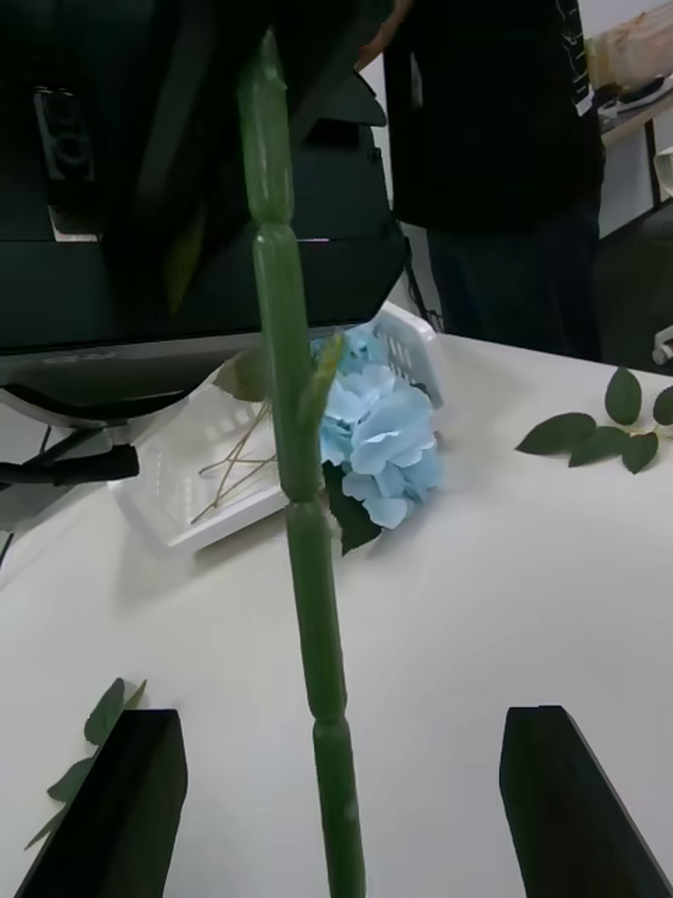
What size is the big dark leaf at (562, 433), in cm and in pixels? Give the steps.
True size ≈ 6.7 cm
Endpoints: (521, 444), (594, 426)
Apparent size = √((594 − 521)² + (444 − 426)²) = 75 px
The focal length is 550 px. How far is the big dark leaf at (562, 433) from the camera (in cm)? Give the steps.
Distance from the camera = focal length × true size ÷ apparent size = 550 × 6.7 ÷ 75 = 49.1 cm
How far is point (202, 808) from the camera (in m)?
0.356
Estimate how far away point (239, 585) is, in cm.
53.4
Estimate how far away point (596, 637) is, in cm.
34.7
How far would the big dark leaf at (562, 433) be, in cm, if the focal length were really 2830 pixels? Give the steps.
Distance from the camera = focal length × true size ÷ apparent size = 2830 × 6.7 ÷ 75 = 252.8 cm
